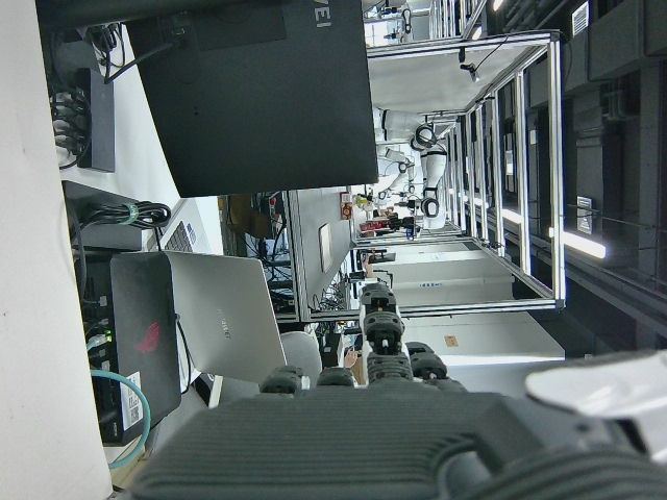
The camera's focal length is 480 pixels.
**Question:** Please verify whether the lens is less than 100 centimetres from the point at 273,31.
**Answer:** Yes

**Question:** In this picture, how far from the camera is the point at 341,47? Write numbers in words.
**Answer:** Sixty-three centimetres

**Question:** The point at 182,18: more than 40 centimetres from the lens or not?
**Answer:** Yes

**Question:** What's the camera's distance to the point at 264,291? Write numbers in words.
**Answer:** Seventy-nine centimetres

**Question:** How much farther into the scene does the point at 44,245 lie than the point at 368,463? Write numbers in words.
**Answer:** Forty-three centimetres

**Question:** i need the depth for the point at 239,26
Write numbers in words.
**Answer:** Sixty-three centimetres

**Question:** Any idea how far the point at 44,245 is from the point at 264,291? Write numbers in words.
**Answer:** Thirty-four centimetres

